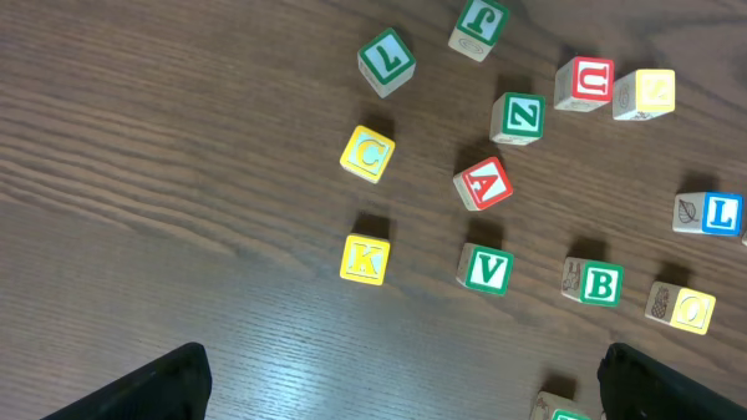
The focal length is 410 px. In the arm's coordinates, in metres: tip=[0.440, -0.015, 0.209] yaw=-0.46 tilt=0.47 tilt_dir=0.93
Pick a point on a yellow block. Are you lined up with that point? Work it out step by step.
Yellow block: at (695, 303)
Spot straight below the gripper: (374, 276)
Error right in the picture: about 0.236 m
Error up in the picture: about -0.021 m
Picture right, in the arm's axes = (cos(yaw), sin(yaw)) = (cos(-0.46), sin(-0.46)) = (0.896, -0.444)
Picture up, in the arm's axes = (-sin(yaw), cos(yaw)) = (0.444, 0.896)
Move = error right * picture right + error up * picture up = 0.236 * (0.896, -0.444) + (-0.021) * (0.444, 0.896) = (0.202, -0.124) m
New position = tip + move = (0.440, -0.015) + (0.202, -0.124) = (0.642, -0.139) m
Length of the move = sqrt(0.202^2 + (-0.124)^2) = 0.237 m
Lined up (within 0.02 m)? 0.237 >= 0.02, so no
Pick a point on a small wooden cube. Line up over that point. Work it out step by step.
Small wooden cube: at (386, 60)
Spot straight below the gripper: (374, 276)
Error right in the picture: about 0.006 m
Error up in the picture: about 0.147 m
Picture right, in the arm's axes = (cos(yaw), sin(yaw)) = (cos(-0.46), sin(-0.46)) = (0.896, -0.444)
Picture up, in the arm's axes = (-sin(yaw), cos(yaw)) = (0.444, 0.896)
Move = error right * picture right + error up * picture up = 0.006 * (0.896, -0.444) + 0.147 * (0.444, 0.896) = (0.071, 0.129) m
New position = tip + move = (0.440, -0.015) + (0.071, 0.129) = (0.511, 0.114) m
Length of the move = sqrt(0.071^2 + 0.129^2) = 0.147 m
Lined up to begin with (within 0.02 m)? 0.147 >= 0.02, so no
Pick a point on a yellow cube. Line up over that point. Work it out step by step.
Yellow cube: at (369, 148)
Spot straight below the gripper: (374, 276)
Error right in the picture: about -0.005 m
Error up in the picture: about 0.087 m
Picture right, in the arm's axes = (cos(yaw), sin(yaw)) = (cos(-0.46), sin(-0.46)) = (0.896, -0.444)
Picture up, in the arm's axes = (-sin(yaw), cos(yaw)) = (0.444, 0.896)
Move = error right * picture right + error up * picture up = -0.005 * (0.896, -0.444) + 0.087 * (0.444, 0.896) = (0.034, 0.080) m
New position = tip + move = (0.440, -0.015) + (0.034, 0.080) = (0.474, 0.065) m
Length of the move = sqrt(0.034^2 + 0.080^2) = 0.087 m
Lined up to begin with (within 0.02 m)? 0.087 >= 0.02, so no
